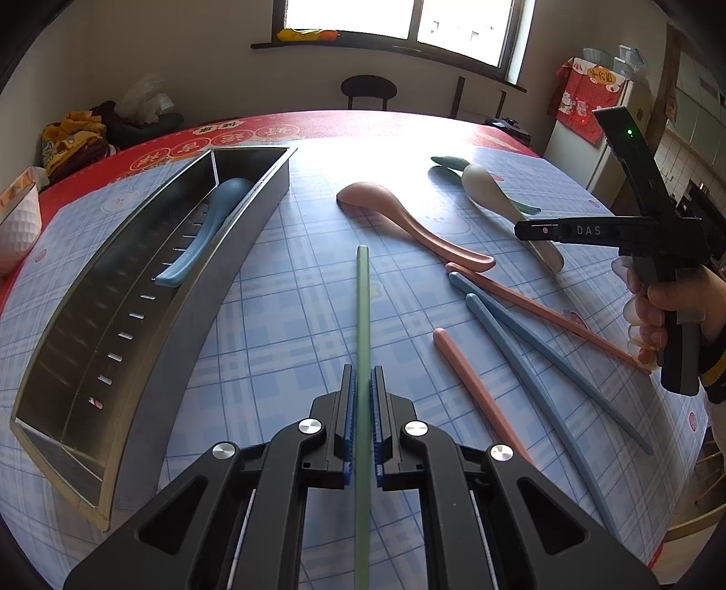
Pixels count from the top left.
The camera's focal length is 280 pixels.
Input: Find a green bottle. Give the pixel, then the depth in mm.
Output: The camera can't see the green bottle from here.
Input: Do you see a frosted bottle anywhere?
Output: no
